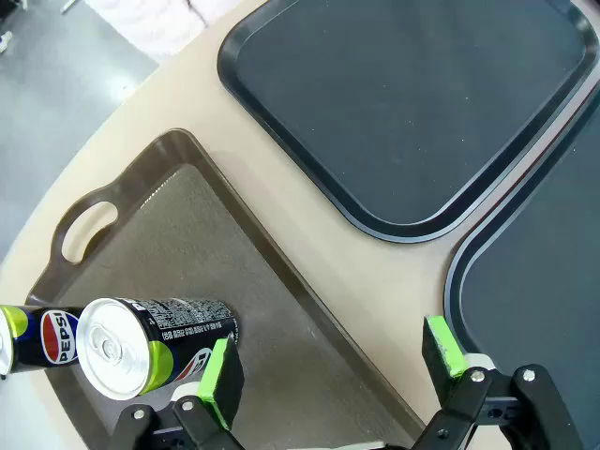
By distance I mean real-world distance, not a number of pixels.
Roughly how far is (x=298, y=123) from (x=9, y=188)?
184.7cm

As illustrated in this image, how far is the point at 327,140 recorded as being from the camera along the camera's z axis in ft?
0.839

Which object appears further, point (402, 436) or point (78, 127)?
point (78, 127)

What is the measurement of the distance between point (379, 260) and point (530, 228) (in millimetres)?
121

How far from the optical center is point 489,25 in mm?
239

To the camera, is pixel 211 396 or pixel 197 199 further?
pixel 197 199

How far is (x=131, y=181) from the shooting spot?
27.3 cm

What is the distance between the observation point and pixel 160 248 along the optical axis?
0.273 metres

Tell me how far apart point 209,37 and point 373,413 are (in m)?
0.368

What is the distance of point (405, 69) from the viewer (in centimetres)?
25.0

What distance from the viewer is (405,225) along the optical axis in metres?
0.235

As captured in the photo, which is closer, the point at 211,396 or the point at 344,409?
the point at 211,396

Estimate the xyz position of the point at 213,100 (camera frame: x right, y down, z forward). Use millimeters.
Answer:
(-78, -116, 285)

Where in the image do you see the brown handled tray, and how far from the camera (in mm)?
(197, 244), 266 mm

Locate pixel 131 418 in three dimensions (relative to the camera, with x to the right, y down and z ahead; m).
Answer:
(-0.047, 0.053, 0.077)

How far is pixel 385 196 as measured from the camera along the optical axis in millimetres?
241

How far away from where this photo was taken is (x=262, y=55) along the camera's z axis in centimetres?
27.8

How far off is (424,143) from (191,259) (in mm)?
203
